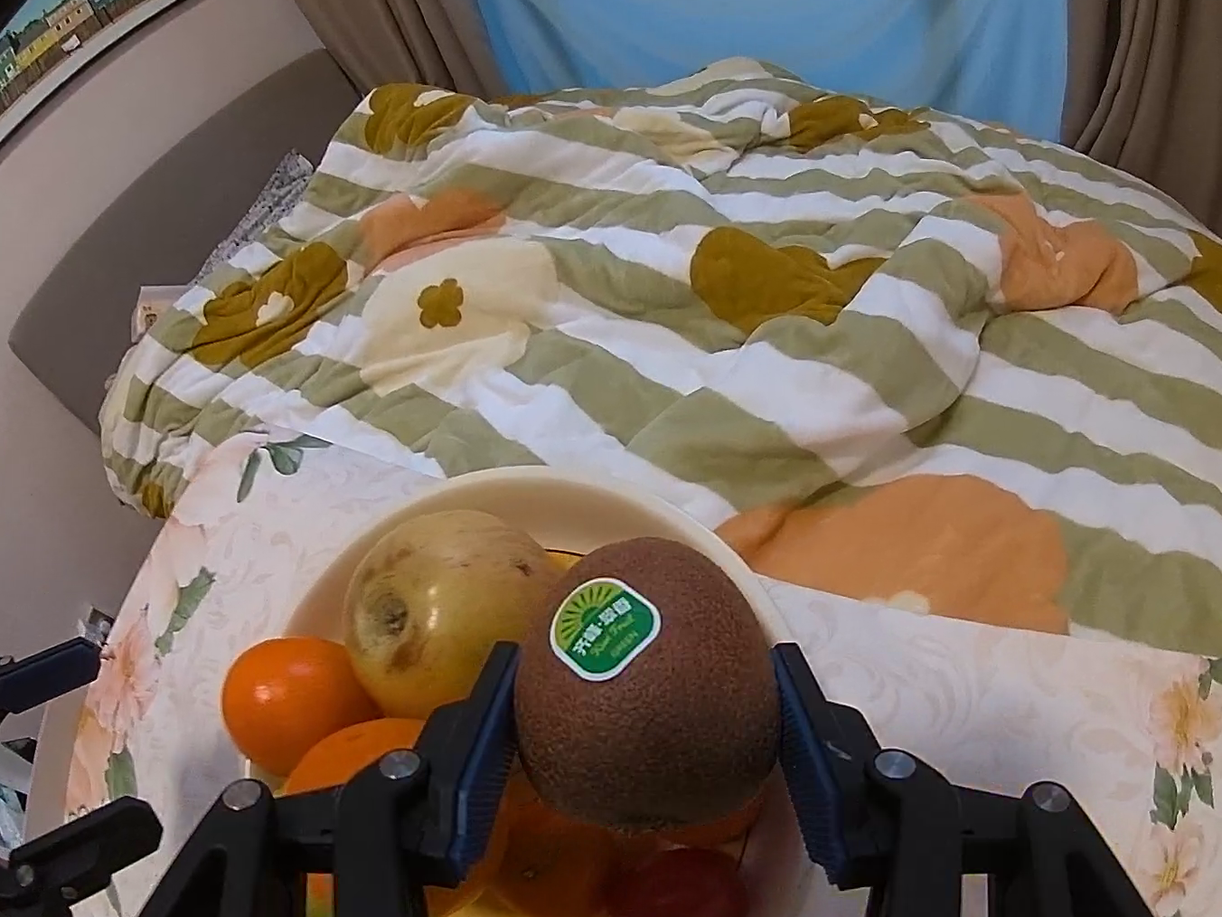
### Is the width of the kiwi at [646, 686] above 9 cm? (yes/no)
no

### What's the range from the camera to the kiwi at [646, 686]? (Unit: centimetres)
8.9

